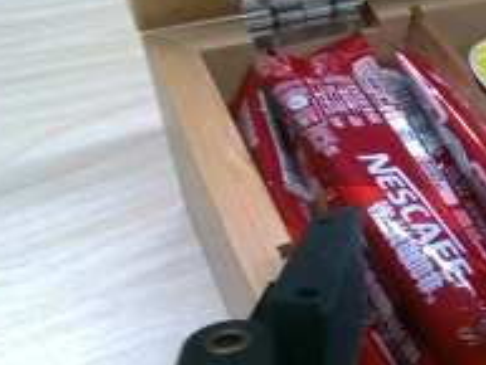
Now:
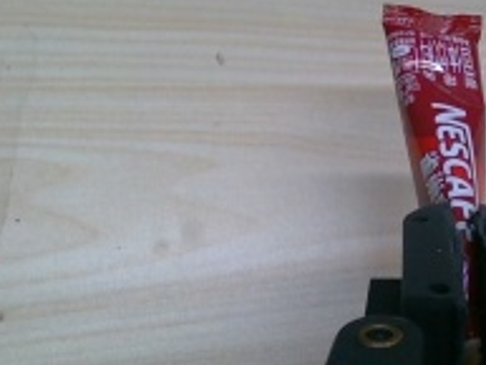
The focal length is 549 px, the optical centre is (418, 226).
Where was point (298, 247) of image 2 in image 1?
out of view
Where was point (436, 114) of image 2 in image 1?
moved
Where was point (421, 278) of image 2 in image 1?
on the gripper
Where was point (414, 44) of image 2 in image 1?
moved
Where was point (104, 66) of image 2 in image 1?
out of view
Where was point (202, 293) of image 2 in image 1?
out of view
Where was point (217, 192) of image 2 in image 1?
out of view
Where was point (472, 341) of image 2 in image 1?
on the gripper
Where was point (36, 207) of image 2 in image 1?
out of view
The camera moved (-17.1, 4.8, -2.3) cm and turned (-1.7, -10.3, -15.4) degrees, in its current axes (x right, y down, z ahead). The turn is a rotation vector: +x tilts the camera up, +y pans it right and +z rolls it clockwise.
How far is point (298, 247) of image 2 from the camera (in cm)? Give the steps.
In image 1: out of view, so can't triangulate
Depth by eye ≈ 15.4 cm
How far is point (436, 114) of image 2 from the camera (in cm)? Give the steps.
In image 1: it moved, so can't triangulate
Depth by eye ≈ 11.0 cm
